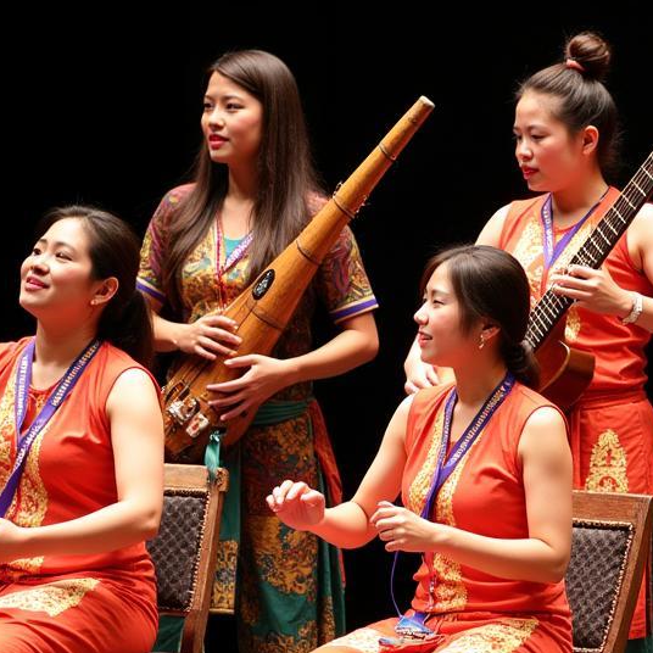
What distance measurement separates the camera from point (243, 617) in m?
10.1

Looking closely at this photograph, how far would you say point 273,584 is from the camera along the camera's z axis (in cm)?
998

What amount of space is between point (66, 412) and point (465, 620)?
976 mm

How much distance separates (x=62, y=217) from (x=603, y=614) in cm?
133

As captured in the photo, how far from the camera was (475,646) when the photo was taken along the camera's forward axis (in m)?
7.88

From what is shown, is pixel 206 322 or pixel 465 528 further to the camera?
pixel 206 322

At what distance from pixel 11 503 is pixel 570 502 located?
3.94 feet

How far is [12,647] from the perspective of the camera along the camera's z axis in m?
8.20

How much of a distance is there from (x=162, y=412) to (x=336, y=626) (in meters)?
1.06

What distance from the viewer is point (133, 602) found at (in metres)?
8.70

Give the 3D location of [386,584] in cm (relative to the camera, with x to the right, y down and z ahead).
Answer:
(19, 80, 1416)

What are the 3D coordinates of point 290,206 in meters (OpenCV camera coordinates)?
(-0.08, -0.26, 9.97)

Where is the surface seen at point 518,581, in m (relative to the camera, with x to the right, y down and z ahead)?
(0.34, 0.45, 8.06)

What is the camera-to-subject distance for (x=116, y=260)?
881 centimetres

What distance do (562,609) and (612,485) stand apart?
1066 mm

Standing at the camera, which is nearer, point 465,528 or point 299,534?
point 465,528

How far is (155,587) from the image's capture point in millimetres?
9020

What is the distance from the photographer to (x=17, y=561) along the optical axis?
341 inches

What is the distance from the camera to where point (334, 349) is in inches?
390

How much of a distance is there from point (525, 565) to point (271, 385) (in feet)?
6.42

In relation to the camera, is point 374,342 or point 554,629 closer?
point 554,629
